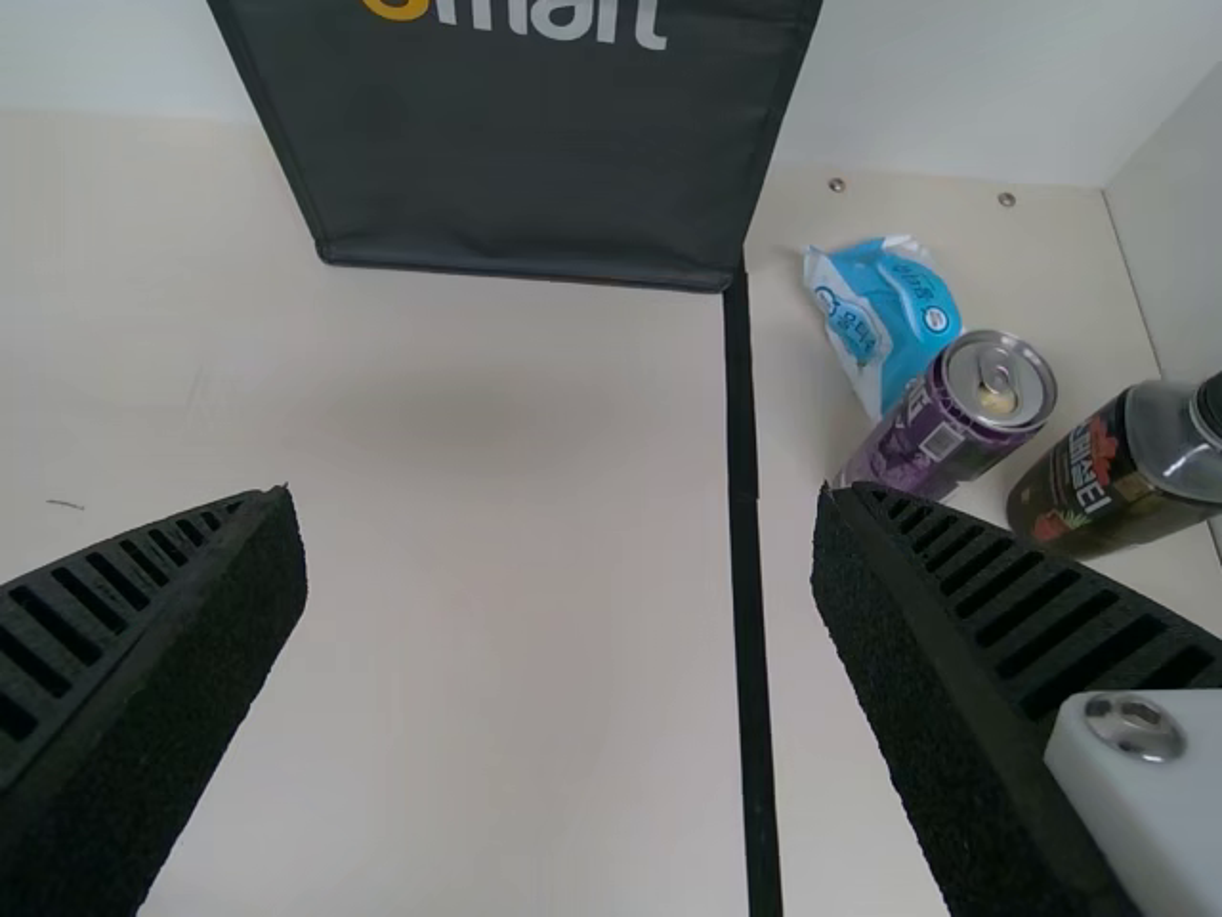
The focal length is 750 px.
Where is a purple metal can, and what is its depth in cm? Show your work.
Location: (982, 400)
Opposite edges: (908, 392), (988, 468)
Size in pixels = √((988 - 908)² + (468 - 392)²) = 110 px
Physical size ≈ 5.1 cm
Distance = focal length · physical size / size in pixels = 750 · 5.1 / 110 = 34.8 cm
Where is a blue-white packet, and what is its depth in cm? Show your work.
Location: (881, 295)
Opposite edges: (831, 339), (944, 283)
Size in pixels = √((944 - 831)² + (339 - 283)²) = 126 px
Physical size ≈ 7.8 cm
Distance = focal length · physical size / size in pixels = 750 · 7.8 / 126 = 46.4 cm
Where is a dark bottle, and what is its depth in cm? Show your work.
Location: (1135, 472)
Opposite edges: (1103, 408), (1141, 542)
Size in pixels = √((1141 - 1103)² + (542 - 408)²) = 139 px
Physical size ≈ 7.5 cm
Distance = focal length · physical size / size in pixels = 750 · 7.5 / 139 = 40.5 cm
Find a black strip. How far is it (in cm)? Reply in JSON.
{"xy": [739, 390], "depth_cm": 50.1}
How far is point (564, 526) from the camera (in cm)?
45.2
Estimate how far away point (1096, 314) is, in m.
0.55
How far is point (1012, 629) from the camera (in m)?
0.08
